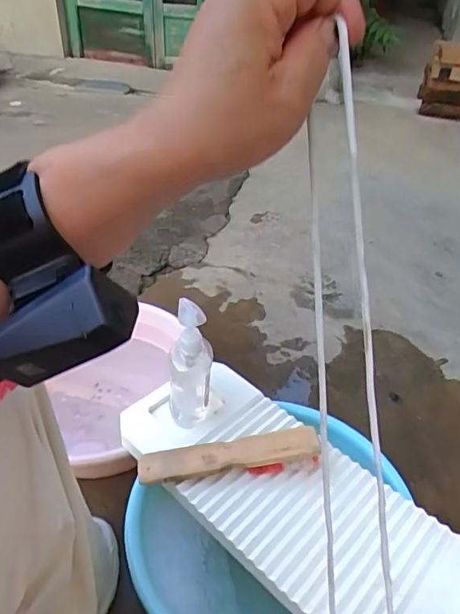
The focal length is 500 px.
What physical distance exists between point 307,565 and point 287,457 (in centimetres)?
11.6

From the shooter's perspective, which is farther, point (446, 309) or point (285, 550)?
point (446, 309)

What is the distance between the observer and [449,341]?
1.055 meters

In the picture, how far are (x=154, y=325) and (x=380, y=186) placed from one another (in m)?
0.998

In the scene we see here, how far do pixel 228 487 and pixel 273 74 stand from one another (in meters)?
0.489

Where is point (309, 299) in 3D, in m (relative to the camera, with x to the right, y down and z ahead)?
(0.179, -0.016, 1.126)

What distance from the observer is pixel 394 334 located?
1.038 m

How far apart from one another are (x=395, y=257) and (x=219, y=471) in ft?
2.887

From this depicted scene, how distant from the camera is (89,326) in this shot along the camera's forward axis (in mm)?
202

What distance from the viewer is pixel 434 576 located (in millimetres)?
513

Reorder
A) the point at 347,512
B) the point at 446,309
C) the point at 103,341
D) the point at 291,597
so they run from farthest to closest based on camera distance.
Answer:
the point at 446,309, the point at 347,512, the point at 291,597, the point at 103,341

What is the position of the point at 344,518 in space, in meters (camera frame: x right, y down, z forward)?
(0.129, 0.238, 0.564)

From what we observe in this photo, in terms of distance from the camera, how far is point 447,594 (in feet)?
1.631

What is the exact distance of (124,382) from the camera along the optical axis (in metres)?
0.840

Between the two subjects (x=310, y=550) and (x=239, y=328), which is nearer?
(x=310, y=550)

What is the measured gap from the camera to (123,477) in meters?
0.741

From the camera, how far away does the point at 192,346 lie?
1.983ft

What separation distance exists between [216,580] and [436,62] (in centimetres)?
221.2

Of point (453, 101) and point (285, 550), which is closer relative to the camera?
point (285, 550)

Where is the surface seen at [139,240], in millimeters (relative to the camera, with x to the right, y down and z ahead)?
(-230, -168, 1268)

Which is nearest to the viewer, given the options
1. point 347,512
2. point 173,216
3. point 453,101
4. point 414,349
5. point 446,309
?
point 347,512

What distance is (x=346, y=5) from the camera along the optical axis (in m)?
0.225

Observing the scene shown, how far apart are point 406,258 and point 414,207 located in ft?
0.990
